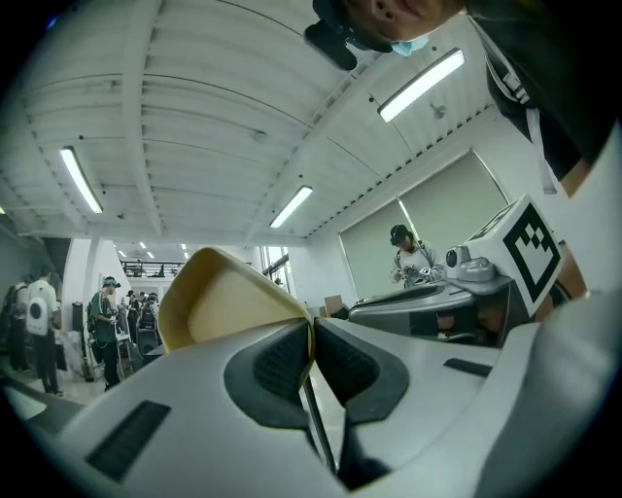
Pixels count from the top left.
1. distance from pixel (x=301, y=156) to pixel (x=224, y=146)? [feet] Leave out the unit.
3.8
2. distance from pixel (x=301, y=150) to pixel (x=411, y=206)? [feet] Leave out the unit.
9.8
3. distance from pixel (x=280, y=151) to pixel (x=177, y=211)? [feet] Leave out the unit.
7.9
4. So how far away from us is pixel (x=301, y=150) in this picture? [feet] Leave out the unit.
6.8
